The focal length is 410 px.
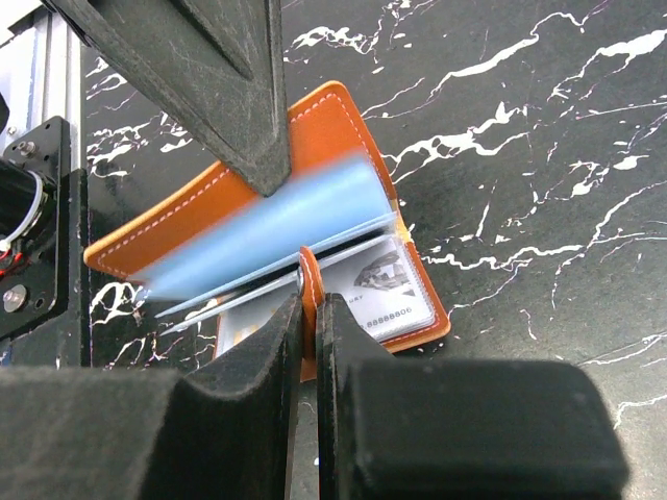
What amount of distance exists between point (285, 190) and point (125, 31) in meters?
0.06

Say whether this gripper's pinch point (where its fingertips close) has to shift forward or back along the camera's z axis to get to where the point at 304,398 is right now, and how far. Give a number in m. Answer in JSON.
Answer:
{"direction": "forward", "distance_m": 0.043}

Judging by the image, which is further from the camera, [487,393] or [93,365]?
[93,365]

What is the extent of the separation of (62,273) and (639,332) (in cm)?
33.5

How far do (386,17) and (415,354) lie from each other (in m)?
0.22

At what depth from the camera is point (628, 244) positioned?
0.553 feet

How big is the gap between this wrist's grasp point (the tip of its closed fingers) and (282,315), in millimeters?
31

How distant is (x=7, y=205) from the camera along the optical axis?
0.28m

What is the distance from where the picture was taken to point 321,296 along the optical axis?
0.452 feet

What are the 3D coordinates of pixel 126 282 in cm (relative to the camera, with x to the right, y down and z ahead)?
(-13.4, 1.9, 26.2)

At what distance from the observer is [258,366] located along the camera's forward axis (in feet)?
0.27

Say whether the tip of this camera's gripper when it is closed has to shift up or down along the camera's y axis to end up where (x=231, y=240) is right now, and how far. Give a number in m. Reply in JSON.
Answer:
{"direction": "up", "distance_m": 0.022}

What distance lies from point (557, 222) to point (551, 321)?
4.5 cm

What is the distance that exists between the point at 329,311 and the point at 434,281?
8.6 centimetres

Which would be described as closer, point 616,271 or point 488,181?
point 616,271

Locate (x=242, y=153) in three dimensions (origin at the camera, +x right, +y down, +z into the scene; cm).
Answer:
(-2.8, -3.0, 12.4)

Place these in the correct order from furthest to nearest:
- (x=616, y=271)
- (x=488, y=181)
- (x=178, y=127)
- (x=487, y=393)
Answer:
1. (x=178, y=127)
2. (x=488, y=181)
3. (x=616, y=271)
4. (x=487, y=393)

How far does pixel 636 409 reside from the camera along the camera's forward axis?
147 mm

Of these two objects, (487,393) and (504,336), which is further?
(504,336)

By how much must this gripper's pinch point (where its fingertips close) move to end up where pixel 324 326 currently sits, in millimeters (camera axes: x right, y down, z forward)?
(5, 3, -37)

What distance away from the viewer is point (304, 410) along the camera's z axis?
0.623 feet

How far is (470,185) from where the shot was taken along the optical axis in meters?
0.20

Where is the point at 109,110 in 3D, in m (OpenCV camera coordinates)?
(-0.192, -0.122, 0.347)

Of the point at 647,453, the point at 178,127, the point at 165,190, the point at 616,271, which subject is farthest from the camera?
the point at 178,127

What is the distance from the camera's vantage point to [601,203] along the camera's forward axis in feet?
0.58

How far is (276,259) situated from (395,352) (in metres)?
0.07

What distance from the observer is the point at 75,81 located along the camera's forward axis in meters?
0.39
